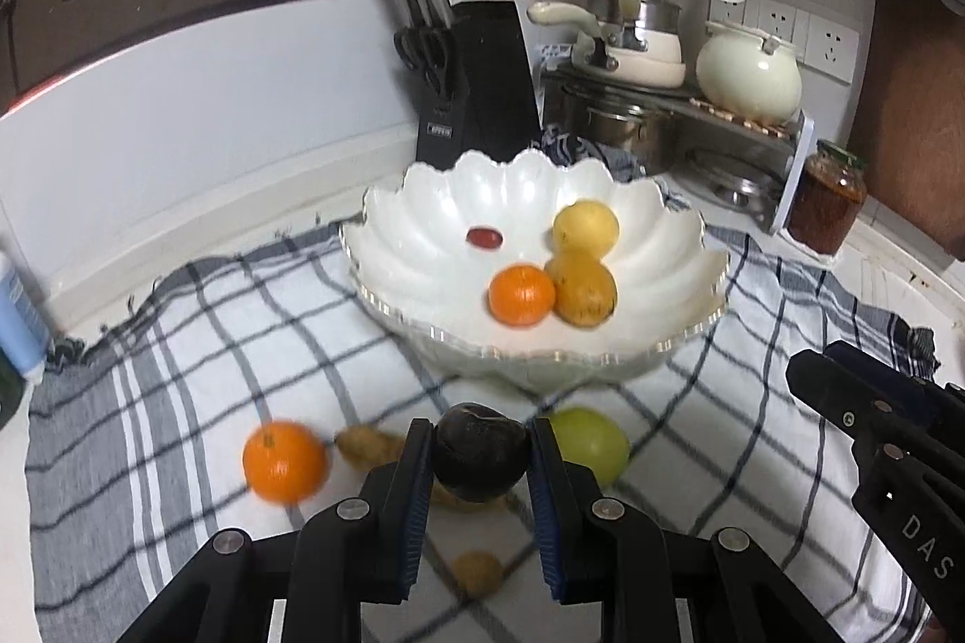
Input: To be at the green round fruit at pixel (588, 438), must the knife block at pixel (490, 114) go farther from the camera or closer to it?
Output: Closer
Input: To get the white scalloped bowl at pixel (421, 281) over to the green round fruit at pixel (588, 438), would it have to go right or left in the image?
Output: Right
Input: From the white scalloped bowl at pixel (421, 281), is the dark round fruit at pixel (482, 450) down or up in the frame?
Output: Down
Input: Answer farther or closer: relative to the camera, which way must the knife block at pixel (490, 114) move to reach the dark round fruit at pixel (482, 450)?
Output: Closer
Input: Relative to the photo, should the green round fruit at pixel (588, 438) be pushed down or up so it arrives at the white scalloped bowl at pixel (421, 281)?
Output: Up
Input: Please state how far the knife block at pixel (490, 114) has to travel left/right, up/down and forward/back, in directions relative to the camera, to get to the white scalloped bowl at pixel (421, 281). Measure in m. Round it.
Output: 0.06 m to the left, then 0.21 m down, then 0.12 m back
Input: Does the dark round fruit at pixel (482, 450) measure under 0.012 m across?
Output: No
